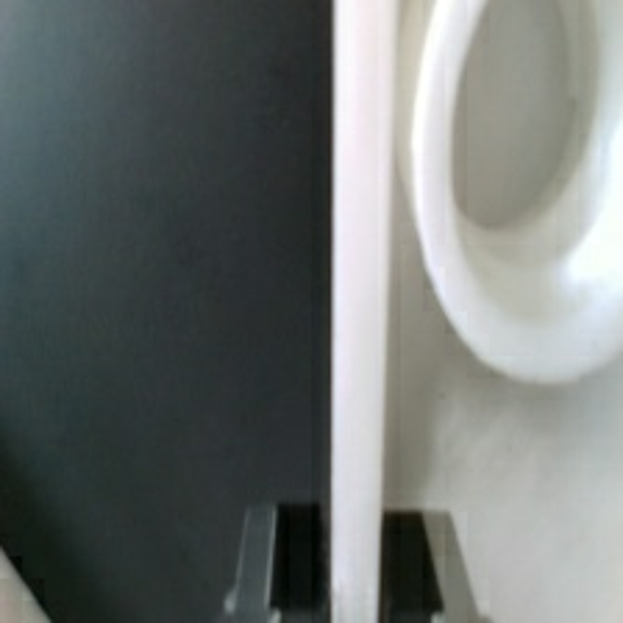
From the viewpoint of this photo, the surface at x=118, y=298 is 111 mm away.
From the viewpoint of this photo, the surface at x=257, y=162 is 99 mm away.
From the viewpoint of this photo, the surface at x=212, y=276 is 106 mm away.
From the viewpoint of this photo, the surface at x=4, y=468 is 129 mm away.
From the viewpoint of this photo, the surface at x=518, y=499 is 82 mm away.
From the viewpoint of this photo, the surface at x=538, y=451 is 80 mm away.
